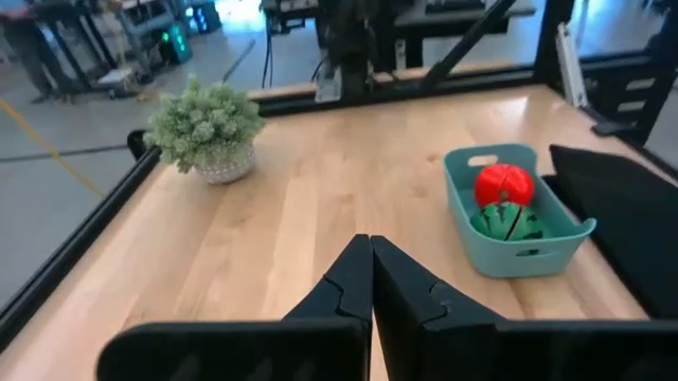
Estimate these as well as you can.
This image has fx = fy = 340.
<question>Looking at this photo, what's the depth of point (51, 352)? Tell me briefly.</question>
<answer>Roughly 326 mm from the viewpoint.</answer>
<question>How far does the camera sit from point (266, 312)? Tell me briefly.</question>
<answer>331 mm from the camera.</answer>
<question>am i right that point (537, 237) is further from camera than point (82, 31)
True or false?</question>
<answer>False.</answer>
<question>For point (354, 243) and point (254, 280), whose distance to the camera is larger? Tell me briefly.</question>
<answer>Point (254, 280), by depth.</answer>
